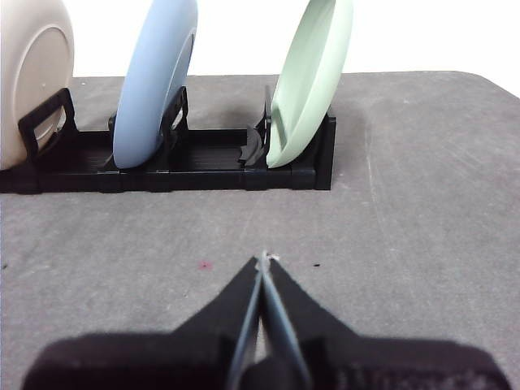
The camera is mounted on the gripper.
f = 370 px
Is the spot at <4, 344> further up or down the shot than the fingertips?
down

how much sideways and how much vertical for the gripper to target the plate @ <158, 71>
left 87 millimetres, up 58 millimetres

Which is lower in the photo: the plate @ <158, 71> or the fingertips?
the fingertips

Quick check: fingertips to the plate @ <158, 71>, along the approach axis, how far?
198 millimetres

